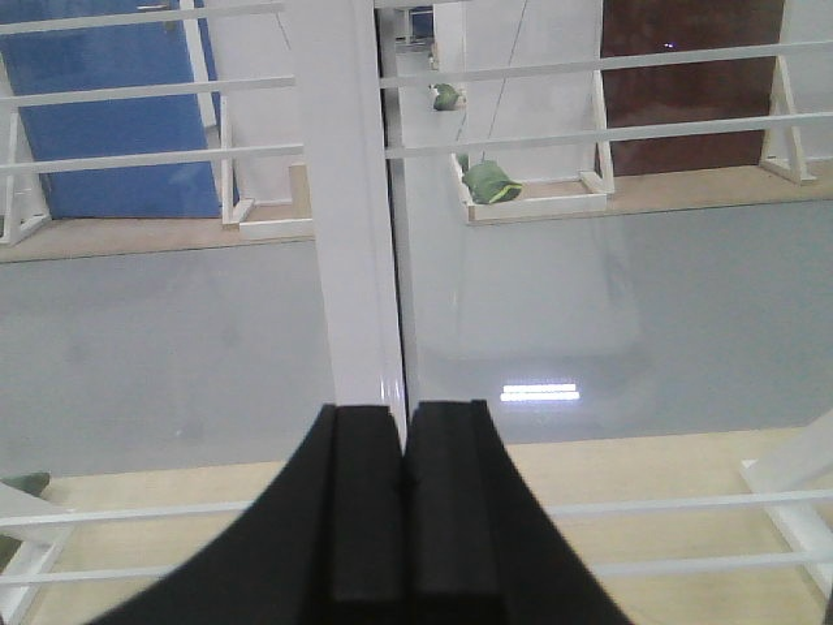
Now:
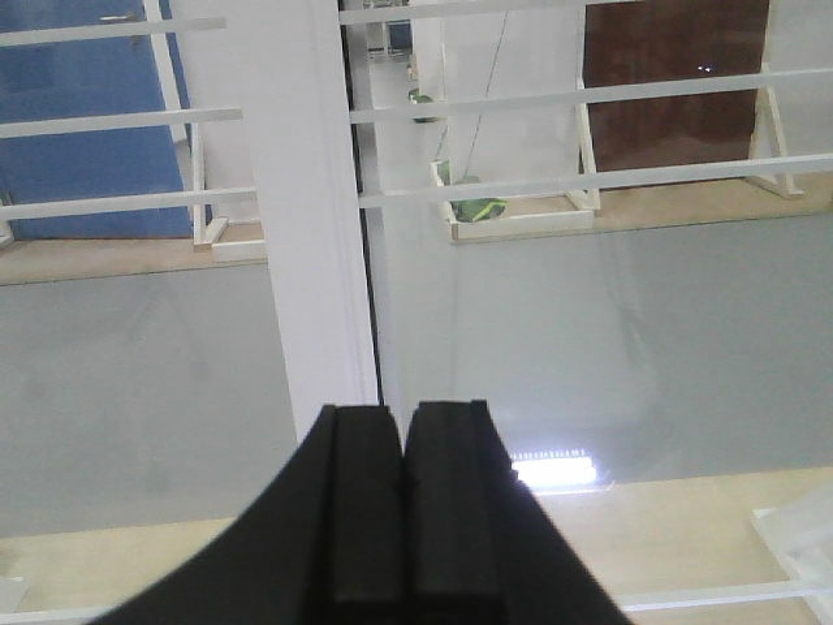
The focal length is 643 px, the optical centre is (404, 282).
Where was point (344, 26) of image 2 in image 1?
[372, 12]
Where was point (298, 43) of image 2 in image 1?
[334, 26]
